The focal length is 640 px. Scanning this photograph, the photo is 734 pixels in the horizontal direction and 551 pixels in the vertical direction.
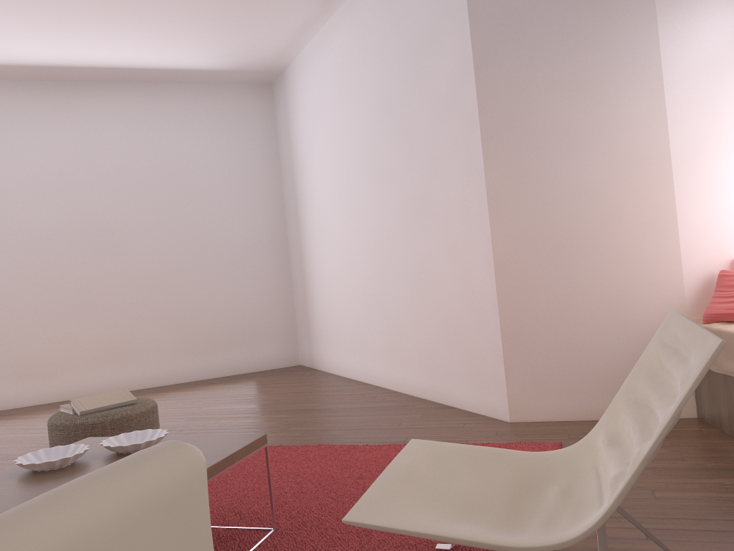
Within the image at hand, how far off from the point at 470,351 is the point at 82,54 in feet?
14.8

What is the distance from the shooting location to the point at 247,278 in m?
7.12

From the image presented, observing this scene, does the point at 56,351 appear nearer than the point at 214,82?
Yes

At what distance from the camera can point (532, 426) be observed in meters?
3.63

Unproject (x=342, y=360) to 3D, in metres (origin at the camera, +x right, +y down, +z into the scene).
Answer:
(-0.23, 0.82, 6.11)

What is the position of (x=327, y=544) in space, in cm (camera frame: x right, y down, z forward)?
(-14, 96, 227)

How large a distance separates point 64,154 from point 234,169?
1721mm

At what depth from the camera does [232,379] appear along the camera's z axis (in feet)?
21.9

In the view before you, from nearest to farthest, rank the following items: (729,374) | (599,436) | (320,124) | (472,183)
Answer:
1. (599,436)
2. (729,374)
3. (472,183)
4. (320,124)

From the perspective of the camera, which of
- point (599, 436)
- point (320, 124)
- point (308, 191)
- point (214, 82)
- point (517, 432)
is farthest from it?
point (214, 82)

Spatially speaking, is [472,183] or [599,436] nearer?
[599,436]

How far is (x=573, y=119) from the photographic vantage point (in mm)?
3603

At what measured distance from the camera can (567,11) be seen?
359 cm

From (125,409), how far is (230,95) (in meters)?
4.46

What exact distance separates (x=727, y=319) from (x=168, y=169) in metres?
5.57

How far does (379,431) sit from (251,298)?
3.60m

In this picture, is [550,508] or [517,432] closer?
[550,508]

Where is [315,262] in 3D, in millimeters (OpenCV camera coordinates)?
(-528, -129, 6543)

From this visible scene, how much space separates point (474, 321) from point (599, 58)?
169 centimetres

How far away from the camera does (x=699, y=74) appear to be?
135 inches

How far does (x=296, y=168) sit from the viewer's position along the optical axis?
6815 mm

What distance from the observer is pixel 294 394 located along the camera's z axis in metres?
5.41

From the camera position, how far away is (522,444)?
3.24m
